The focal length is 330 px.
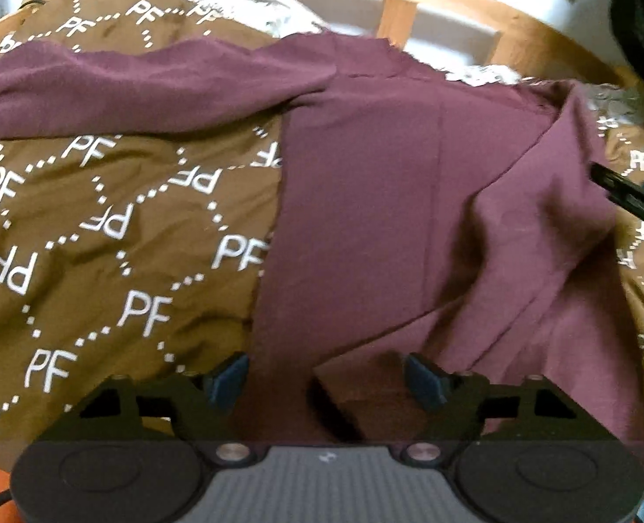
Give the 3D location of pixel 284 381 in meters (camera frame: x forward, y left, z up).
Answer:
(0.163, 0.020, -0.063)

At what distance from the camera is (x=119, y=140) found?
19.6 centimetres

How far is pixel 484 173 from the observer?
259mm

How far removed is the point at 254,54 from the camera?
0.914 ft

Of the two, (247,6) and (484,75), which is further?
(484,75)

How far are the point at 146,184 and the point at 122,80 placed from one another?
8.8cm

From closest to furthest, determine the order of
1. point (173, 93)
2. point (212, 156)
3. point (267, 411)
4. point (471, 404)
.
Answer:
point (471, 404) < point (267, 411) < point (173, 93) < point (212, 156)

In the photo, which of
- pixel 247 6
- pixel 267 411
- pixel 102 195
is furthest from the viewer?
pixel 247 6

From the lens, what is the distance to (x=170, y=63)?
0.726 ft

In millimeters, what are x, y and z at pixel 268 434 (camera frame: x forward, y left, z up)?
(147, 28, -88)

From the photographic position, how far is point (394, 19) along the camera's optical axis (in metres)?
0.366

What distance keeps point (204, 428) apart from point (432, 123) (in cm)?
29.1

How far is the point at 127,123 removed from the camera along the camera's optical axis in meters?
0.195

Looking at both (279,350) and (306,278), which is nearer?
(279,350)

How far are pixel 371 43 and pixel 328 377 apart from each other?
1.321ft

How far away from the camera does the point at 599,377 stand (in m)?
0.176

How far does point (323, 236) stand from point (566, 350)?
7.97 inches

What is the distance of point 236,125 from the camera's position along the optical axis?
0.259 m

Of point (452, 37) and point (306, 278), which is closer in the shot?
point (306, 278)

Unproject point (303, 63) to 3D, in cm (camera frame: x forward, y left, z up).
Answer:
(29.3, 2.0, 20.6)

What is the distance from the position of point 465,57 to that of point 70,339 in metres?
0.608

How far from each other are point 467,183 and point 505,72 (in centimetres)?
31.1

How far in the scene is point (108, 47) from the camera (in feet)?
0.641
